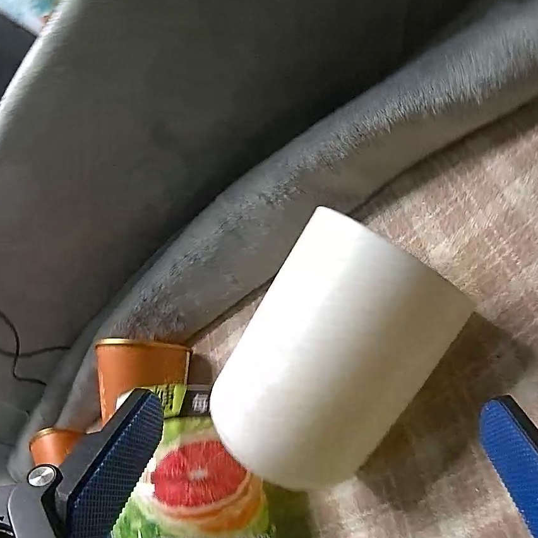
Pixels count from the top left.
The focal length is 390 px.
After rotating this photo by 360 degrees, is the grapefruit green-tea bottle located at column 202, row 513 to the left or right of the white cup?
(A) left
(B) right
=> A
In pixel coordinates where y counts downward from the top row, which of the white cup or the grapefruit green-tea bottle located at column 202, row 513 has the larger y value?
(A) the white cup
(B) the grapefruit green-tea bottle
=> B
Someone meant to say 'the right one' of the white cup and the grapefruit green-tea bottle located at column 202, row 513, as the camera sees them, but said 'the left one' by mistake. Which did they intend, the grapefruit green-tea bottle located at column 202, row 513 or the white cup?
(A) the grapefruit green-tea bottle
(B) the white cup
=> B
